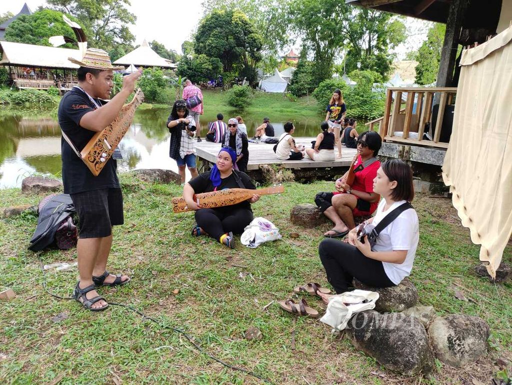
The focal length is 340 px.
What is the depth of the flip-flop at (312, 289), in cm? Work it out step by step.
Opposite edges: (294, 287), (331, 292)
Physical size ≈ 32.4 cm
Size in pixels = √((331 − 294)² + (292 − 287)²) = 37 px
Distance from the camera = focal length × physical size / size in pixels = 340 × 32.4 / 37 = 297.7 cm
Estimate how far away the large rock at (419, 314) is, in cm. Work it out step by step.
Opposite edges: (403, 310), (428, 327)
Physical size ≈ 22.6 cm
Size in pixels = √((428 − 403)² + (327 − 310)²) = 30 px
Distance from the camera = focal length × physical size / size in pixels = 340 × 22.6 / 30 = 256.1 cm
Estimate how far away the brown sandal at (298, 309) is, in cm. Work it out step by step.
Opposite edges: (279, 304), (317, 311)
Physical size ≈ 31.0 cm
Size in pixels = √((317 − 279)² + (311 − 304)²) = 39 px
Distance from the camera = focal length × physical size / size in pixels = 340 × 31.0 / 39 = 270.3 cm
